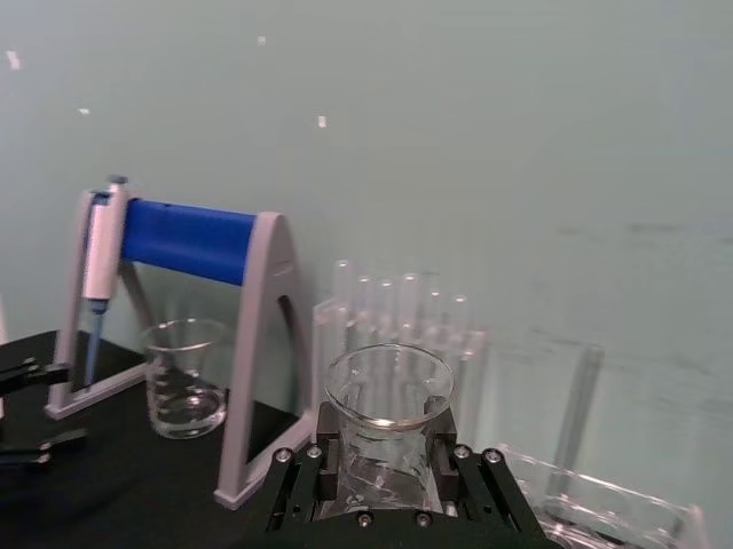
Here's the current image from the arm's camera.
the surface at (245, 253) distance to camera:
42.6 cm.
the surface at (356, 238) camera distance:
47.8 cm.
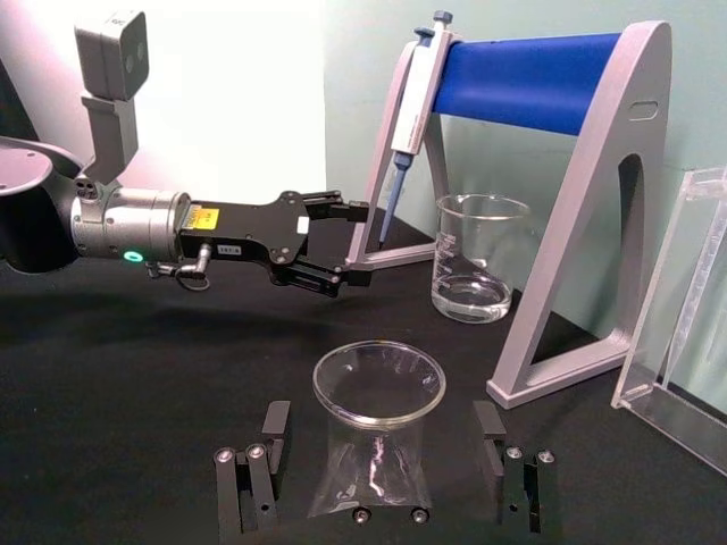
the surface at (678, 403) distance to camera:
34.8 cm.
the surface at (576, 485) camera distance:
28.7 cm.
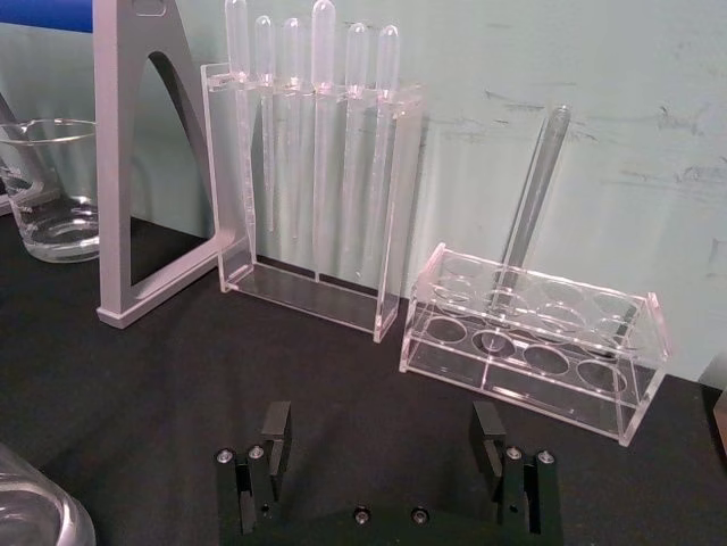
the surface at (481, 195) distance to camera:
34.7 cm.
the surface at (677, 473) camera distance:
26.8 cm.
